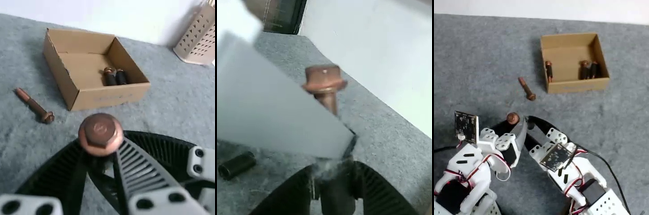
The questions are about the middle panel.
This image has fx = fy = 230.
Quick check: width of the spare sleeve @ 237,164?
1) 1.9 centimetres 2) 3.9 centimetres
1) 1.9 centimetres
